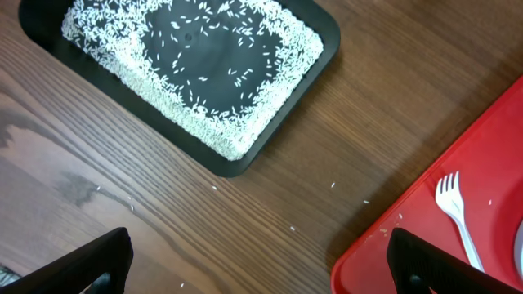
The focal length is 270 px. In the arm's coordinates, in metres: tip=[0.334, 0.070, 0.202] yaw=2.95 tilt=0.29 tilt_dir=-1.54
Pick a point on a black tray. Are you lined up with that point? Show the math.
Black tray: at (41, 12)
Going straight down, the gripper lands at: (273, 146)
Error right in the picture ~ -0.239 m
Error up in the picture ~ 0.137 m
Picture right, in the arm's axes = (cos(yaw), sin(yaw)) = (cos(2.95), sin(2.95)) = (-0.982, 0.190)
Picture up, in the arm's axes = (-sin(yaw), cos(yaw)) = (-0.190, -0.982)
Move = error right * picture right + error up * picture up = -0.239 * (-0.982, 0.190) + 0.137 * (-0.190, -0.982) = (0.209, -0.180) m
New position = tip + move = (0.334, 0.070) + (0.209, -0.180) = (0.543, -0.110) m
Length of the move = sqrt(0.209**2 + (-0.180)**2) = 0.276 m
Lined up (within 0.02 m)? 0.276 >= 0.02, so no
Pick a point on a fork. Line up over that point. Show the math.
Fork: at (449, 199)
Going straight down, the gripper lands at: (273, 146)
Error right in the picture ~ 0.199 m
Error up in the picture ~ -0.055 m
Picture right, in the arm's axes = (cos(yaw), sin(yaw)) = (cos(2.95), sin(2.95)) = (-0.982, 0.190)
Picture up, in the arm's axes = (-sin(yaw), cos(yaw)) = (-0.190, -0.982)
Move = error right * picture right + error up * picture up = 0.199 * (-0.982, 0.190) + (-0.055) * (-0.190, -0.982) = (-0.185, 0.092) m
New position = tip + move = (0.334, 0.070) + (-0.185, 0.092) = (0.149, 0.162) m
Length of the move = sqrt((-0.185)**2 + 0.092**2) = 0.207 m
Lined up before moving (within 0.02 m)? 0.207 >= 0.02, so no
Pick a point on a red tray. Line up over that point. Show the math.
Red tray: at (484, 154)
Going straight down, the gripper lands at: (273, 146)
Error right in the picture ~ 0.230 m
Error up in the picture ~ -0.003 m
Picture right, in the arm's axes = (cos(yaw), sin(yaw)) = (cos(2.95), sin(2.95)) = (-0.982, 0.190)
Picture up, in the arm's axes = (-sin(yaw), cos(yaw)) = (-0.190, -0.982)
Move = error right * picture right + error up * picture up = 0.230 * (-0.982, 0.190) + (-0.003) * (-0.190, -0.982) = (-0.225, 0.047) m
New position = tip + move = (0.334, 0.070) + (-0.225, 0.047) = (0.109, 0.117) m
Length of the move = sqrt((-0.225)**2 + 0.047**2) = 0.230 m
Lined up before moving (within 0.02 m)? 0.230 >= 0.02, so no
